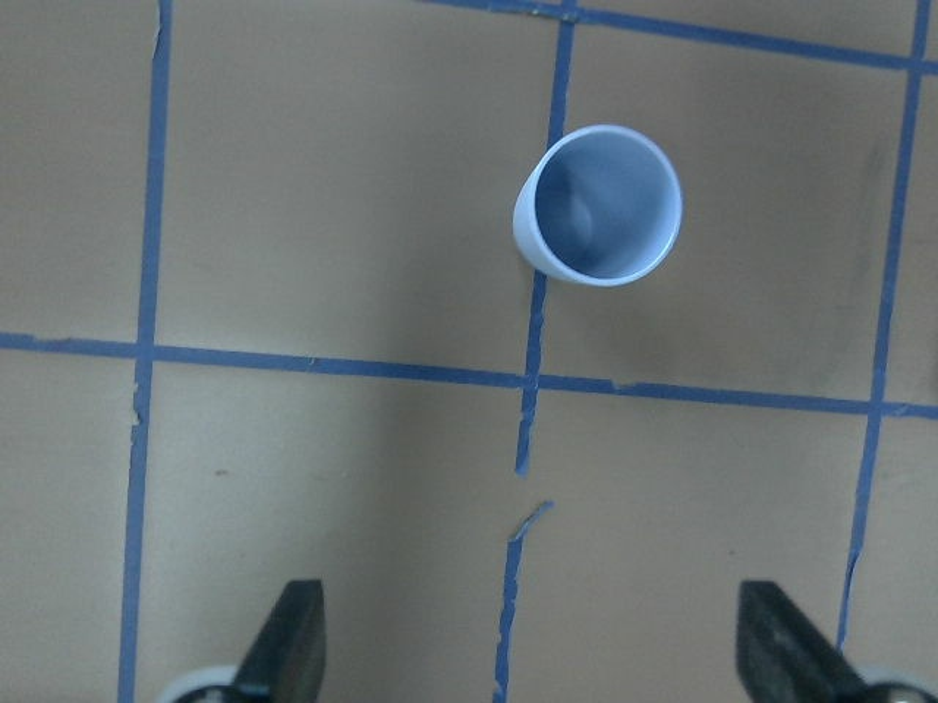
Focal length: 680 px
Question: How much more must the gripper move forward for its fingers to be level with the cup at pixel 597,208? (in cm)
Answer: Approx. 28.5 cm.

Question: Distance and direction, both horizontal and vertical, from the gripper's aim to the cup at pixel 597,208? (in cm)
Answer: Right by 6.4 cm; up by 11.8 cm.

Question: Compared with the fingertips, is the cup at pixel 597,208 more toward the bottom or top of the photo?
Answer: Top.

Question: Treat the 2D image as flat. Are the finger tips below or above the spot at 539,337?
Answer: Below.

